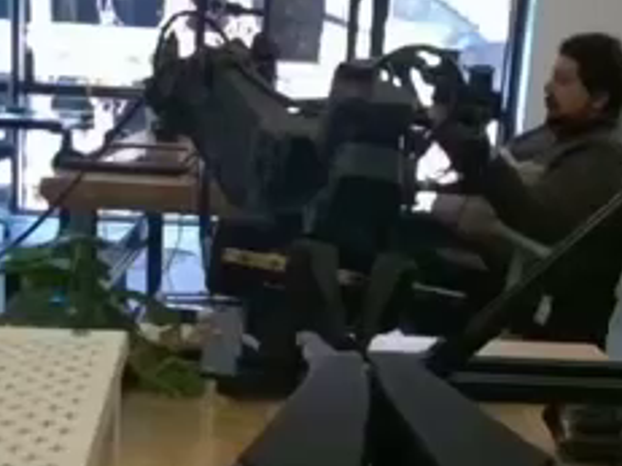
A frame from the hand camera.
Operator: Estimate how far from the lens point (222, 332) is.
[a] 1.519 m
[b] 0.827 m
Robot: b
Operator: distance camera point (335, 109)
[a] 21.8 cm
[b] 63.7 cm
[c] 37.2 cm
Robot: b
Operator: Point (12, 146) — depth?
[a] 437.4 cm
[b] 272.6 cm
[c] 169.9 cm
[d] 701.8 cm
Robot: a
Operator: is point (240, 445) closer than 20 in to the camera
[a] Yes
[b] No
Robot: b
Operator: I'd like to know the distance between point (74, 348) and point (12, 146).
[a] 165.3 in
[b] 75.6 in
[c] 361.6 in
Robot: a
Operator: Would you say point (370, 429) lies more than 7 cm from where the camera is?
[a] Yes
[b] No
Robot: a
